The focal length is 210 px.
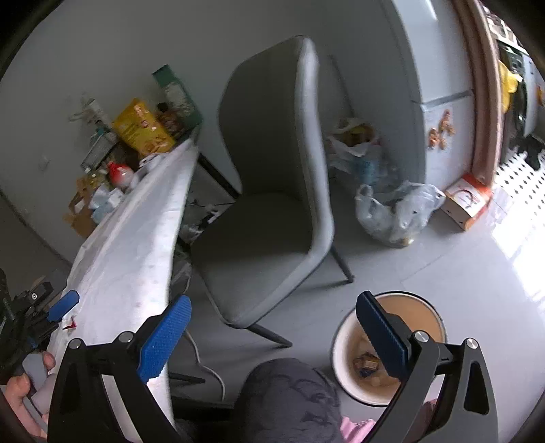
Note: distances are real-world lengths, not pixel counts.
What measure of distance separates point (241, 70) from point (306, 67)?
1.132 ft

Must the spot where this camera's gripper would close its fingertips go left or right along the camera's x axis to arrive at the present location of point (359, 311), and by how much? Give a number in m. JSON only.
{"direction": "right", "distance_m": 0.046}

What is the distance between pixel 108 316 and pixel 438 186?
46.37 inches

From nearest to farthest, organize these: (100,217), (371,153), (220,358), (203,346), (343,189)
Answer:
(100,217) < (371,153) < (220,358) < (203,346) < (343,189)

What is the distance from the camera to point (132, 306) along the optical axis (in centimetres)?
20.6

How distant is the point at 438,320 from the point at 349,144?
0.891 m

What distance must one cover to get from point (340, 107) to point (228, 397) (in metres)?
1.553

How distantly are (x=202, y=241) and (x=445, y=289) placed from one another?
3.246 ft

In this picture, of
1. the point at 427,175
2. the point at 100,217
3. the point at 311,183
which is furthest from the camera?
the point at 427,175

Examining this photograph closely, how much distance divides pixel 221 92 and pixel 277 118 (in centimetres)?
55.9

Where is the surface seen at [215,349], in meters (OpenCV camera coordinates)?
(-0.288, 0.581, 0.914)

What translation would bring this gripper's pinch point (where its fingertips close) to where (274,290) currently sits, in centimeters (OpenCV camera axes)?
(0.3, 10.1, 36.5)

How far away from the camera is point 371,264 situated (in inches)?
33.32

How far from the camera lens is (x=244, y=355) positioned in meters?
0.842

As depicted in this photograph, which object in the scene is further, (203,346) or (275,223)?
(203,346)

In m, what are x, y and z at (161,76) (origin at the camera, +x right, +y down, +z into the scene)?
(-0.493, -0.697, 0.631)

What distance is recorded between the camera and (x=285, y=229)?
1.950ft

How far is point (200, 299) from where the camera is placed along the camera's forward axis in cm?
116.4

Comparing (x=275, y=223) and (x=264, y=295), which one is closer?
(x=264, y=295)

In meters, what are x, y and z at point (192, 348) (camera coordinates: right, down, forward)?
(-0.444, 0.637, 0.978)

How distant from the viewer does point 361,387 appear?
36.1 centimetres

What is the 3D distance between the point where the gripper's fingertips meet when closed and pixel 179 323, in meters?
0.062

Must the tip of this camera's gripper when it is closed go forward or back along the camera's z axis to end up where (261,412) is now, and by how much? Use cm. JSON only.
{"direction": "forward", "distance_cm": 9.2}

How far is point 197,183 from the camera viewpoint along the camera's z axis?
3.774ft

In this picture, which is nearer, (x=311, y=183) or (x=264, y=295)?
(x=311, y=183)

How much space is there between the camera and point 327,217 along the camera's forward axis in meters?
0.459

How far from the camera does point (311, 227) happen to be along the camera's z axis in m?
0.477
